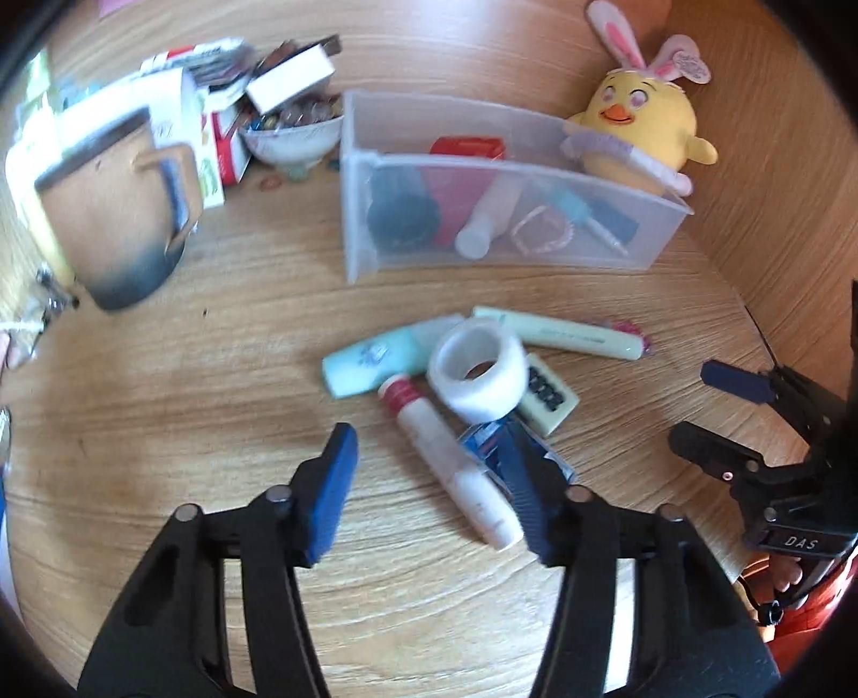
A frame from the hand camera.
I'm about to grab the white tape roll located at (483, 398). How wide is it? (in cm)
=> I'd estimate 4.2 cm.
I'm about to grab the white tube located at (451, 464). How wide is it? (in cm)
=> I'd estimate 1.6 cm.
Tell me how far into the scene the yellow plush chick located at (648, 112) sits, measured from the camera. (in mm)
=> Around 227 mm.
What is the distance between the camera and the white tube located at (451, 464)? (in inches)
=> 4.7 in.
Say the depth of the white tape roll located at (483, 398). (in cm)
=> The camera is 12.0 cm from the white tape roll located at (483, 398).
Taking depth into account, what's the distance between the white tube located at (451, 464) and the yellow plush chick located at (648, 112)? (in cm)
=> Best guess: 39.1 cm.
